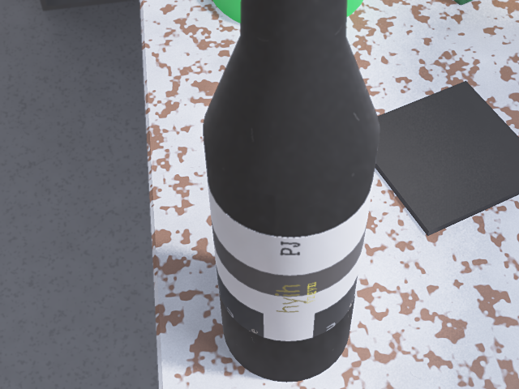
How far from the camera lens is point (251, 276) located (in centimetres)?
30.5

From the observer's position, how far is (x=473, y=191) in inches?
16.88

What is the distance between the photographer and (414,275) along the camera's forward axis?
0.403 meters

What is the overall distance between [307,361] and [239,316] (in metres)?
0.041

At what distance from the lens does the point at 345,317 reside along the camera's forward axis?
349 mm

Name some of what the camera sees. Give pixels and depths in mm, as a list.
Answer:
- tile (448, 156): 443 mm

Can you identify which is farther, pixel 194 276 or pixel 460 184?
pixel 460 184

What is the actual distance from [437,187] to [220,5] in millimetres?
189

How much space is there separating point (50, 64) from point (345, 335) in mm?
1540

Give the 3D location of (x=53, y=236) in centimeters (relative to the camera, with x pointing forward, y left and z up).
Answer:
(150.9, 37.8, -7.7)

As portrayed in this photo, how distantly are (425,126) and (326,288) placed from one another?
0.176 metres

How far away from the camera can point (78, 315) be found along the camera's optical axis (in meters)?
1.408

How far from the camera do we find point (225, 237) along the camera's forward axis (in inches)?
11.73

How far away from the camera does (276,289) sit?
30.7 centimetres

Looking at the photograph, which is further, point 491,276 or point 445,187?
point 445,187

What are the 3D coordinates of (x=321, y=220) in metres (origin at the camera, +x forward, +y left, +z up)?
(0.273, -0.021, -0.008)

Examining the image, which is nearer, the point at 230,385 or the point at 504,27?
the point at 230,385

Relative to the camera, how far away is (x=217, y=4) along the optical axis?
0.525 metres
